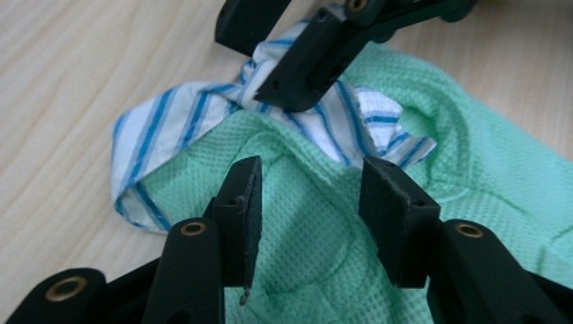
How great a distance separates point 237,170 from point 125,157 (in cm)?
5.1

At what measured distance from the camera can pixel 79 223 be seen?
12.0 cm

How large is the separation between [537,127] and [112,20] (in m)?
0.232

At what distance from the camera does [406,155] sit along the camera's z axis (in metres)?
0.110

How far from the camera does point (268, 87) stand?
0.098 metres

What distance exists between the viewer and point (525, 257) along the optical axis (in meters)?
0.101

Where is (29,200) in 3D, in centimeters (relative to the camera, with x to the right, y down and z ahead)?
(-10.9, 1.6, 12.3)

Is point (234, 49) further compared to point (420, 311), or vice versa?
point (234, 49)

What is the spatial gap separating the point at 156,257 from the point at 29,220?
56mm

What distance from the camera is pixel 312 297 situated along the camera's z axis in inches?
4.32

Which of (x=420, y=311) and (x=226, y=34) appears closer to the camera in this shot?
(x=420, y=311)

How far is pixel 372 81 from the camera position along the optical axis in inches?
5.33

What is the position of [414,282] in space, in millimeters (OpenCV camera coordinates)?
(32, 30, 72)

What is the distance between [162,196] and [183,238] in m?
0.044

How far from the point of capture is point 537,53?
0.544 feet

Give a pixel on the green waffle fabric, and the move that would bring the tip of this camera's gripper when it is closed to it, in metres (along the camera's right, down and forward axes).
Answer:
[304,228], offset (-0.002, 0.019, 0.004)

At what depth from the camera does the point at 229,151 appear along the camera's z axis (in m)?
0.110

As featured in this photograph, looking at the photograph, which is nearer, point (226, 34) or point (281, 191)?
point (281, 191)
